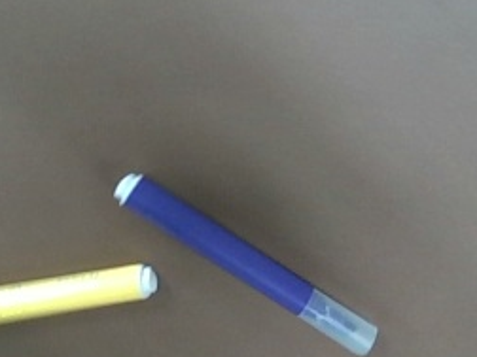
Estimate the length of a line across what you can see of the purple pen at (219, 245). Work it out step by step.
Real span: about 13.4 cm
Edges: (120, 181), (371, 343)
Span in the image = sqrt((371 - 120)^2 + (343 - 181)^2) = 299 px
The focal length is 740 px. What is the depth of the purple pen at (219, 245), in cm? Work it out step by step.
Depth = focal length * real span / span in the image = 740 * 13.4 / 299 = 33.2 cm
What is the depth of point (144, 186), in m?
0.32
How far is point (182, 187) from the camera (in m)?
0.32
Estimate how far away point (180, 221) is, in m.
0.32
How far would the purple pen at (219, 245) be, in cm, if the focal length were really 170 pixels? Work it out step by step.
Depth = focal length * real span / span in the image = 170 * 13.4 / 299 = 7.6 cm
